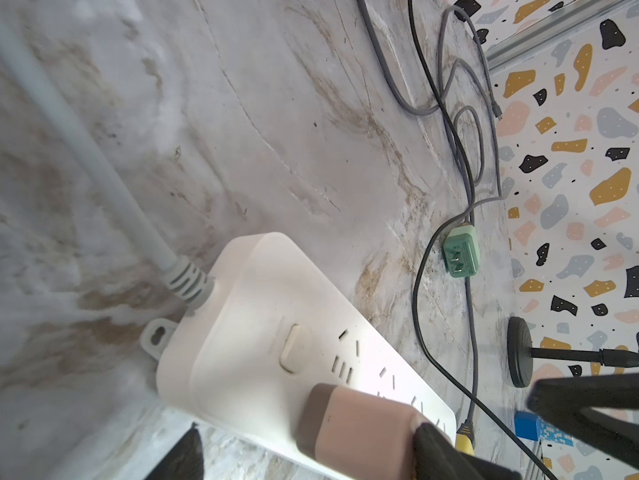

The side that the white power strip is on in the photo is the left.
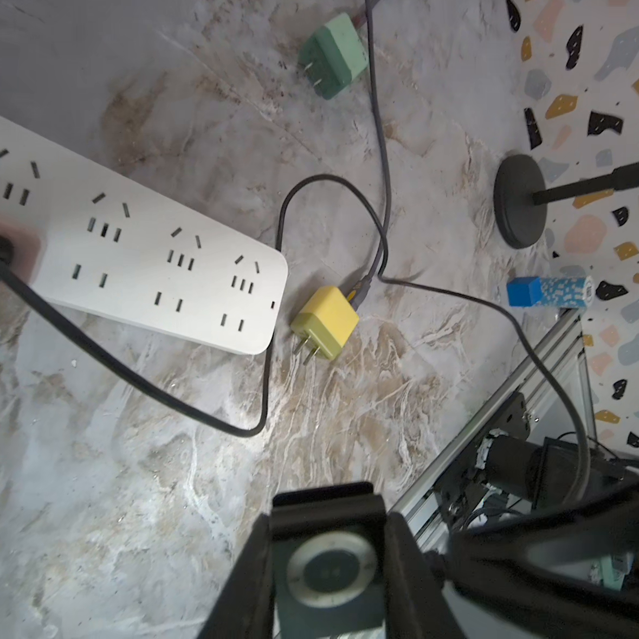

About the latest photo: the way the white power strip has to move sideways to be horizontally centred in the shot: right.
